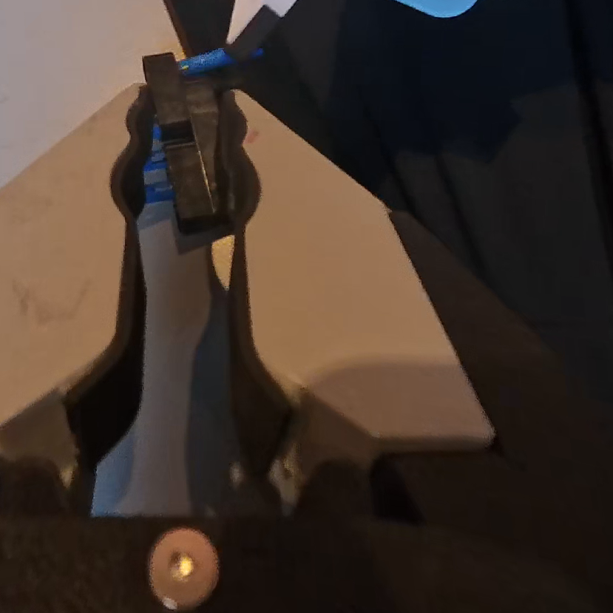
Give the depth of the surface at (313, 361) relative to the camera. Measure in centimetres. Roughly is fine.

The surface at (313, 361) sits about 8 cm away.

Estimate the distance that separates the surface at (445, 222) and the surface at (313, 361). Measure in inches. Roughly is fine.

Just about 7 in.

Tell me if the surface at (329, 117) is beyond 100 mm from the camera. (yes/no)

Yes

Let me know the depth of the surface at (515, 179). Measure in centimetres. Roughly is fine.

24 cm, roughly.

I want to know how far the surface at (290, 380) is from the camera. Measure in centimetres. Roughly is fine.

Approximately 7 cm.

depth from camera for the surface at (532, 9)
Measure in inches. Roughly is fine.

Looks like 9 in.

